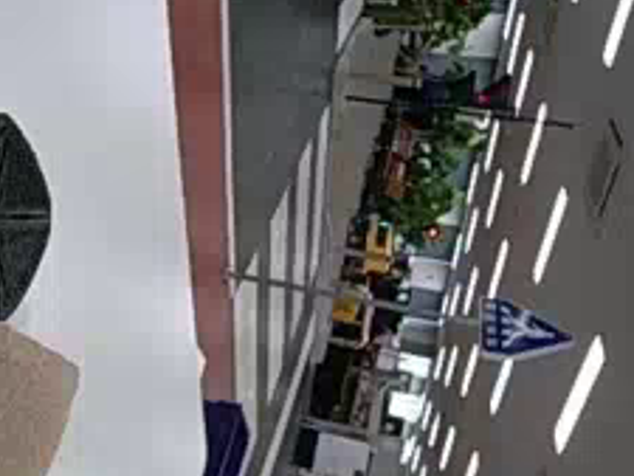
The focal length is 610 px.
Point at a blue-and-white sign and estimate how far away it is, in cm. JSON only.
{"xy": [519, 336], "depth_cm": 327.2}
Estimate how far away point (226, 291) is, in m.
3.741
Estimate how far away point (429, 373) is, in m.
9.383
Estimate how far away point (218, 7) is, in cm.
290.7
